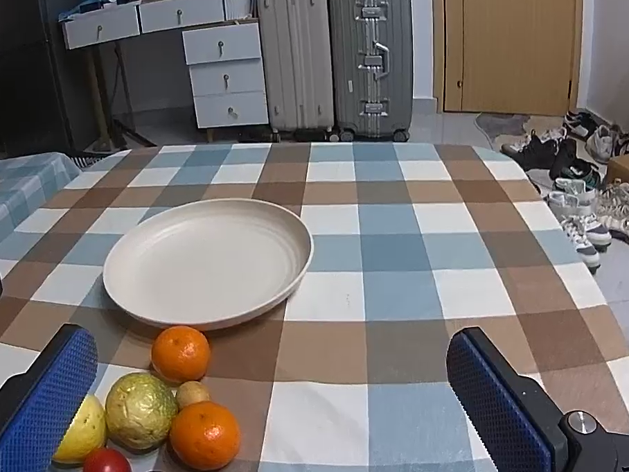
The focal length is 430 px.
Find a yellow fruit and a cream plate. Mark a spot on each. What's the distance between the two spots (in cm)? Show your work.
Yellow fruit: pixel (84, 433), depth ≈ 20.9 cm
Cream plate: pixel (208, 265), depth ≈ 40.3 cm
Difference across the image ≈ 9.4 cm
Depth difference = 40.3 - 20.9 = 19.4 cm
Distance = sqrt(difference across the image^2 + depth difference^2) = sqrt(9.4^2 + 19.4^2) = 21.6 cm
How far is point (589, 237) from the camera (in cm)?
100.1
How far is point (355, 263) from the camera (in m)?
0.391
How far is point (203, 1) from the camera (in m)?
1.668
